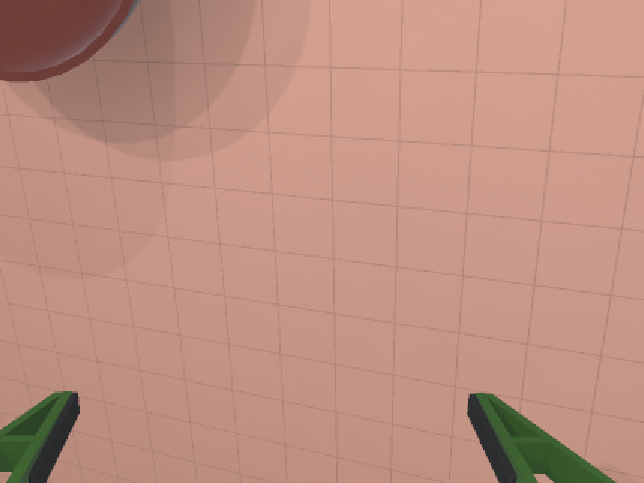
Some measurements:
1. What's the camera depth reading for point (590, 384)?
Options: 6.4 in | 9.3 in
9.3 in
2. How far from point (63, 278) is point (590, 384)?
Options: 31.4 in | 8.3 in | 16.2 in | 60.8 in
8.3 in
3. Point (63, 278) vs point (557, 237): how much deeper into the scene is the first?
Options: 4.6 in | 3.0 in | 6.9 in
3.0 in
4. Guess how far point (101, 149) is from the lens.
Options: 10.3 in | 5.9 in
10.3 in
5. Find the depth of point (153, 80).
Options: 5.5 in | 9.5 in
9.5 in
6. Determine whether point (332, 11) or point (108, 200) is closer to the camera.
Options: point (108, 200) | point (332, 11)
point (332, 11)
